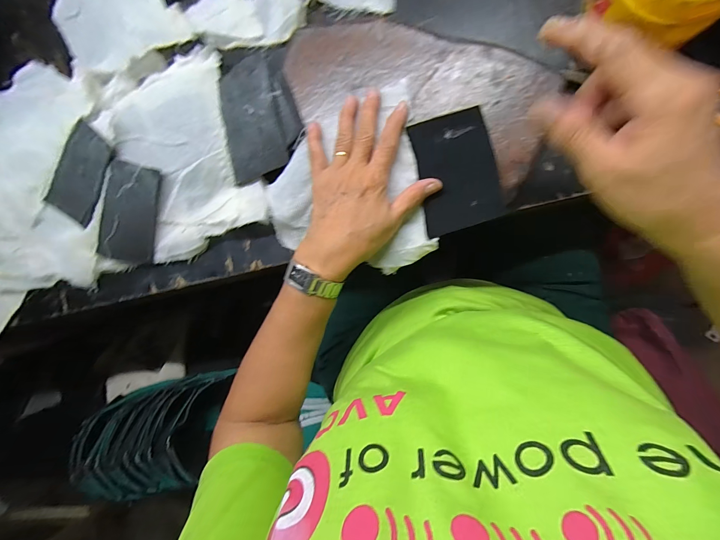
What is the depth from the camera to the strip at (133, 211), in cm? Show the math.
Edge pixels: (135, 164), (124, 262)
Physical size across the view ≈ 11.3 cm
Size in pixels = √((135 - 124)² + (262 - 164)²) = 99 px
Focal length ≈ 310 px
Distance = focal length × physical size / size in pixels = 310 × 11.3 / 99 = 35.4 cm
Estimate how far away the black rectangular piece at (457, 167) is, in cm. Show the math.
Edge pixels: (443, 115), (467, 228)
Physical size across the view ≈ 11.0 cm
Size in pixels = √((467 - 443)² + (228 - 115)²) = 116 px
Distance = focal length × physical size / size in pixels = 310 × 11.0 / 116 = 29.4 cm
